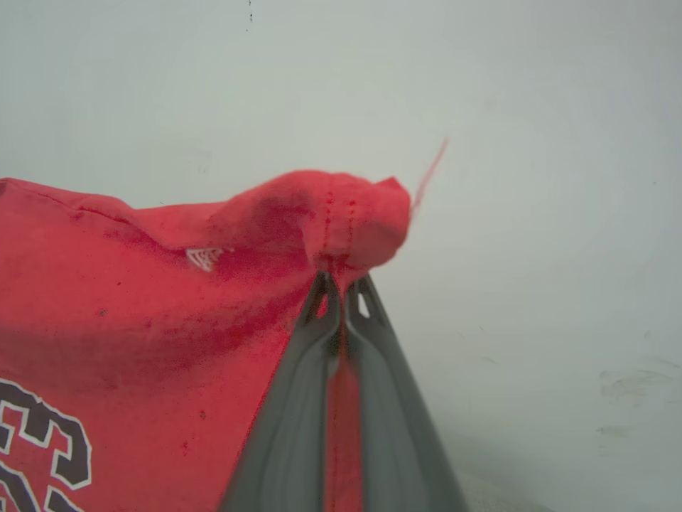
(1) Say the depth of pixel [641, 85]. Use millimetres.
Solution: 363 mm
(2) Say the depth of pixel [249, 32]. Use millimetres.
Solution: 502 mm
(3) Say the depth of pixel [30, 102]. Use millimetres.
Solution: 726 mm
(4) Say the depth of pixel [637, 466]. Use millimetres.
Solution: 517 mm
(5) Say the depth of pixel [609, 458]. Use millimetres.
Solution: 530 mm
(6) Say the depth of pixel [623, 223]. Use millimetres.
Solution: 412 mm
